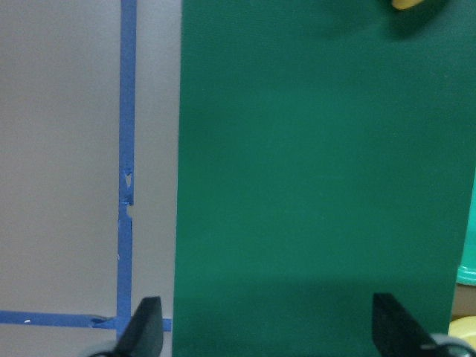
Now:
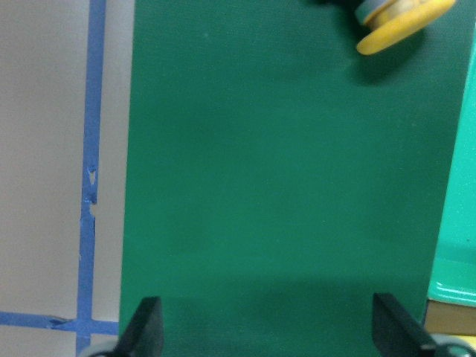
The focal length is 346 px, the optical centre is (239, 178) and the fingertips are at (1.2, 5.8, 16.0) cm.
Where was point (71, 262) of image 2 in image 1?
[110, 263]
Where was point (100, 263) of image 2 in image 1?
[139, 263]
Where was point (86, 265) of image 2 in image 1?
[125, 264]
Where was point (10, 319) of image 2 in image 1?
[52, 320]
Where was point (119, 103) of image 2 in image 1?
[152, 103]
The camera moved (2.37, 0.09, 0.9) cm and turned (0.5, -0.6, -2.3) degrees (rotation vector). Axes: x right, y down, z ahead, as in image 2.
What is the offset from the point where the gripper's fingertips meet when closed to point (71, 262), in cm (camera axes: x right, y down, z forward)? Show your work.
In image 1: (110, 263)
Lens distortion: small
Corrected for the turn = (110, 263) rotated by (-0.5, 0.6, 2.3) degrees = (110, 261)
Disparity in x = 110 − 71 = 39 px
Pixels from centre = 110 − 239 = -129 px
Depth = (focal length × move right − pixels from centre × move ahead) ÷ disparity = (346 × 2.37 − (-129) × 0.9) ÷ 39 = (820.02 − (-116.1)) ÷ 39 = 936.12 ÷ 39 = 24.0 cm
Right of the camera = (x − centre x) × depth ÷ focal length = (71 − 239) × 24.0 ÷ 346 = -11.7 cm
Down from the camera = (y − centre y) × depth ÷ focal length = (262 − 178) × 24.0 ÷ 346 = 5.8 cm
From the fingertips = (right, down, depth) − fingertips = (-11.7, 5.8, 24.0) − (1.2, 5.8, 16.0) = (-12.9, 0.0, 8.0) cm
Would closing now pinch that exact spot? no
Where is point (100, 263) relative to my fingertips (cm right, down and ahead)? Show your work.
In image 1: (139, 263)
Lens distortion: small
Corrected for the turn = (139, 263) rotated by (-0.5, 0.6, 2.3) degrees = (139, 262)
Disparity in x = 139 − 100 = 39 px
Pixels from centre = 139 − 239 = -100 px
Depth = (focal length × move right − pixels from centre × move ahead) ÷ disparity = (346 × 2.37 − (-100) × 0.9) ÷ 39 = (820.02 − (-90)) ÷ 39 = 910.02 ÷ 39 = 23.3 cm
Right of the camera = (x − centre x) × depth ÷ focal length = (100 − 239) × 23.3 ÷ 346 = -9.4 cm
Down from the camera = (y − centre y) × depth ÷ focal length = (263 − 178) × 23.3 ÷ 346 = 5.7 cm
From the fingertips = (right, down, depth) − fingertips = (-9.4, 5.7, 23.3) − (1.2, 5.8, 16.0) = (-10.6, -0.1, 7.3) cm
Would closing now pinch that exact spot? no
